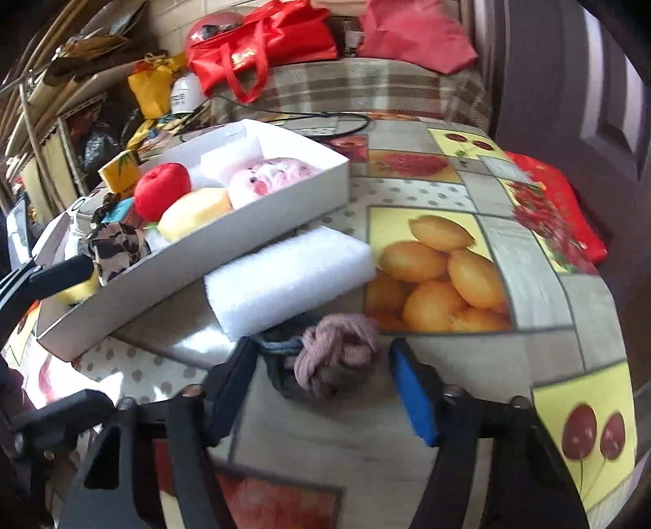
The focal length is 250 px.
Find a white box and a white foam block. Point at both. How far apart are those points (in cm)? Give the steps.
White box: pixel (163, 267), depth ≈ 13.8 cm
White foam block: pixel (254, 292), depth ≈ 11.8 cm
Offset across the image ≈ 7.1 cm
Depth offset = 13.8 − 11.8 = 2.0 cm
Total distance = √(offset across the image² + depth offset²) = √(7.1² + 2.0²) = 7.4 cm
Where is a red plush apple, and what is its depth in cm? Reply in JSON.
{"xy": [161, 186], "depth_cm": 18.9}
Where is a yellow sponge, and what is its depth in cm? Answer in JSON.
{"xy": [197, 208], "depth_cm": 16.9}
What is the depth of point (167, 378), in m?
0.118
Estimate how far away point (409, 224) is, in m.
0.187
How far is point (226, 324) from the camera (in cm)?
11.3
